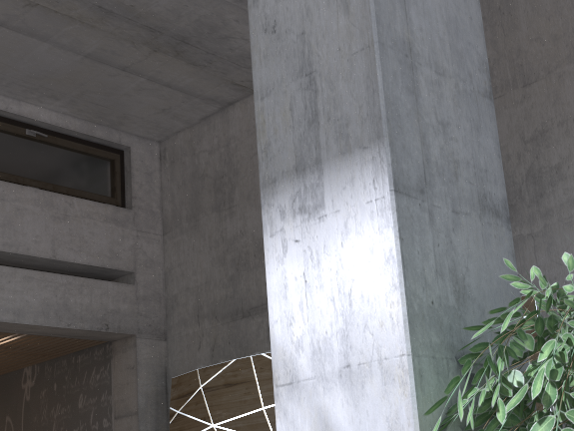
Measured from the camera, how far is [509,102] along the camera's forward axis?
575 centimetres

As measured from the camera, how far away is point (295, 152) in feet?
6.93

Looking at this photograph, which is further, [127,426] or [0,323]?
[127,426]

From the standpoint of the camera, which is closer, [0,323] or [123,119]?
[0,323]

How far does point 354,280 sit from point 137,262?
243 inches

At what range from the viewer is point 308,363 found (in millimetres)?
1955

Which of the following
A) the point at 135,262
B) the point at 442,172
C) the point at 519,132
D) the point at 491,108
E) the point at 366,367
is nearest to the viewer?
the point at 366,367

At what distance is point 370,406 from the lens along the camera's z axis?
181cm

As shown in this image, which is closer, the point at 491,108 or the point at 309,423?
the point at 309,423

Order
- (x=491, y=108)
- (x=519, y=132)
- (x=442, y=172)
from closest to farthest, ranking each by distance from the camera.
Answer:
1. (x=442, y=172)
2. (x=491, y=108)
3. (x=519, y=132)

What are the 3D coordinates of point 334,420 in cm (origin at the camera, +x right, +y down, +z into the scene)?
(10, 44, 187)

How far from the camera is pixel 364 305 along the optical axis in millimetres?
1869

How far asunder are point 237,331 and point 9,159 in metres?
2.31

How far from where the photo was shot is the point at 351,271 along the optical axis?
6.28 feet

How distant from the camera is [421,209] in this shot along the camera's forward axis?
194 cm

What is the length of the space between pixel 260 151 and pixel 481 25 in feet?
2.37

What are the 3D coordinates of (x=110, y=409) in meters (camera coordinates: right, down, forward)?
(-1.54, 1.70, 7.73)

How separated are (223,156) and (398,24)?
575cm

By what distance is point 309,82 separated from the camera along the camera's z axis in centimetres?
212

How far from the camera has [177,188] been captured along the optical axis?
321 inches

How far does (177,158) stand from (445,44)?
6.18 metres

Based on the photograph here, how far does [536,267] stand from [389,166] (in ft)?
1.31

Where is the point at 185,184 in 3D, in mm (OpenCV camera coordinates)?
(-908, -275, 8078)
